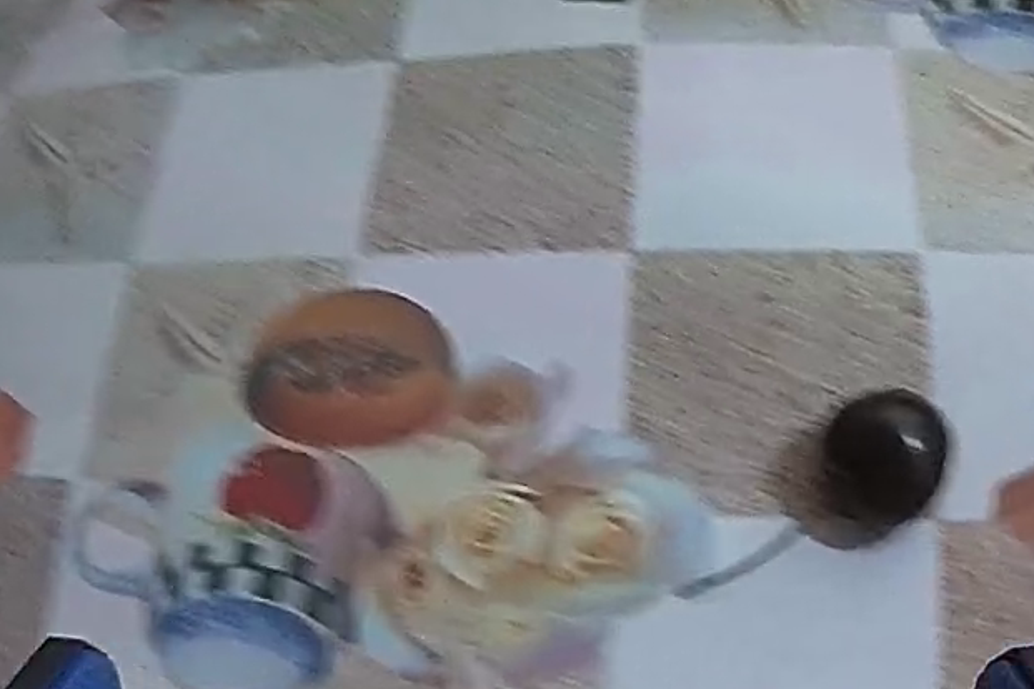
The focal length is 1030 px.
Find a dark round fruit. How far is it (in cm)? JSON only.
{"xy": [884, 440], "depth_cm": 18.8}
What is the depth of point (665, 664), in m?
0.195
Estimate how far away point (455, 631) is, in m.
0.205
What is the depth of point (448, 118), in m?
0.261
